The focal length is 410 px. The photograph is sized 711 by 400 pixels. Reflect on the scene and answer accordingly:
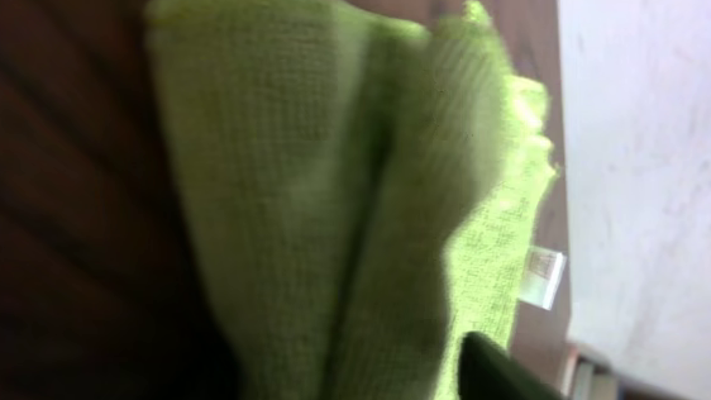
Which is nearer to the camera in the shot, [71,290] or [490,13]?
[71,290]

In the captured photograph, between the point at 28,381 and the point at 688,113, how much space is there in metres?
0.52

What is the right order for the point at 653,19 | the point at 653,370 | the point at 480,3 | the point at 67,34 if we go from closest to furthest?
the point at 67,34 → the point at 480,3 → the point at 653,19 → the point at 653,370

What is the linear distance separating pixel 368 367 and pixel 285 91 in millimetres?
56

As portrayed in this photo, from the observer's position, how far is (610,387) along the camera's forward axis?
3.742 ft

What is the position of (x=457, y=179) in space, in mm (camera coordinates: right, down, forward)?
(21, -4, 88)

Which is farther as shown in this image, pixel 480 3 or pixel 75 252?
pixel 480 3

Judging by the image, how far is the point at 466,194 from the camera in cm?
8.9

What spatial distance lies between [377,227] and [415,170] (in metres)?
0.01

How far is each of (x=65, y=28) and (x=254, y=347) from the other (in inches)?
2.43

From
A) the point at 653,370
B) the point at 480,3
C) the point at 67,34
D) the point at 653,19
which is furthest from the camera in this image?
the point at 653,370

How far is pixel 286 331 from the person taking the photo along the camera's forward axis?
0.08 m

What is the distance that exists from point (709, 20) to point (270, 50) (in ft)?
1.34

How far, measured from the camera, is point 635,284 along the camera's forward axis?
726 mm

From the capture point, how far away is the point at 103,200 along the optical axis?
0.225 ft

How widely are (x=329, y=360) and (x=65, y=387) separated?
47 millimetres

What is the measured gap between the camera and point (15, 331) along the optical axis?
0.199 feet

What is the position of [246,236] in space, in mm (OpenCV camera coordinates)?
(-20, 7, 76)

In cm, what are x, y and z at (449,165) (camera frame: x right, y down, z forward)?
(2.0, -0.7, 8.7)

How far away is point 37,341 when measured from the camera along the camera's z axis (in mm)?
63

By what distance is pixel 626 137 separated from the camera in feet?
1.51

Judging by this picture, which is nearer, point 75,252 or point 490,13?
point 75,252

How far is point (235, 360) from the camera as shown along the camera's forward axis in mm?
80
